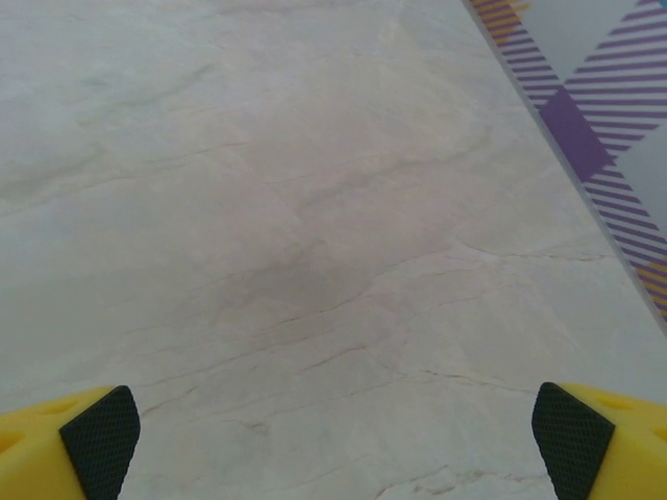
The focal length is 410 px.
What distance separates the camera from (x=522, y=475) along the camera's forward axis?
0.206 m

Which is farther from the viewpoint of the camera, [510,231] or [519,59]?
[519,59]

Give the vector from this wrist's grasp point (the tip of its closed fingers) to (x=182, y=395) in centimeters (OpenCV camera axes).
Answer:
(-7.0, 3.2, 9.8)

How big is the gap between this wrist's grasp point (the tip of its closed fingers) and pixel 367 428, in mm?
121

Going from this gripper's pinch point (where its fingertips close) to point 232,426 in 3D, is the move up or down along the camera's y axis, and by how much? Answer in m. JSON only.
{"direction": "down", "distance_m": 0.046}

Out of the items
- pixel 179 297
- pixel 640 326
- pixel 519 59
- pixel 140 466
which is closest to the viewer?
pixel 140 466

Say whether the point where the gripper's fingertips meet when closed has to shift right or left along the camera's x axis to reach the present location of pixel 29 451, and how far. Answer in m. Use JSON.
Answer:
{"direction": "left", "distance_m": 0.048}

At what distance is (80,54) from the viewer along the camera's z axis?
262mm

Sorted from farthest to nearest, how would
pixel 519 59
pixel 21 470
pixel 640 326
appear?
pixel 519 59 > pixel 640 326 > pixel 21 470

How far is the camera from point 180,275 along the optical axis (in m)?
0.215

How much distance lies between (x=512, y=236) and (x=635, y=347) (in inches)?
3.92

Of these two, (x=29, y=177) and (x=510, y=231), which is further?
(x=510, y=231)

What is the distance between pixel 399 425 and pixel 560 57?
35.6 cm

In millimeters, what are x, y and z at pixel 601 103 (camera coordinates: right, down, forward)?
(229, -124, 340)

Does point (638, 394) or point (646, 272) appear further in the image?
point (646, 272)

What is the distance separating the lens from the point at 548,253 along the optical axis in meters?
0.270

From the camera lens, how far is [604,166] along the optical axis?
0.348 metres

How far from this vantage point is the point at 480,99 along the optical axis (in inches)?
12.69

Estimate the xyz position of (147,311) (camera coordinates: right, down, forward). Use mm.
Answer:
(-90, 30, 203)

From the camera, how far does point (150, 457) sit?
178 mm

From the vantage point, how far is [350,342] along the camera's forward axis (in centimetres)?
21.8

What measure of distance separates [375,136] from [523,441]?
0.671 ft

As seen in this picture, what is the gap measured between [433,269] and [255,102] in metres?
0.160

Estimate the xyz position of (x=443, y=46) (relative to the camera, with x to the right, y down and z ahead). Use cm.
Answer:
(9.6, -17.2, 34.1)

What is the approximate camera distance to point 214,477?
0.179 metres

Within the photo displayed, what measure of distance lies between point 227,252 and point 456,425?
0.152 meters

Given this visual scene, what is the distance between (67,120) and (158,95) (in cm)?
5.5
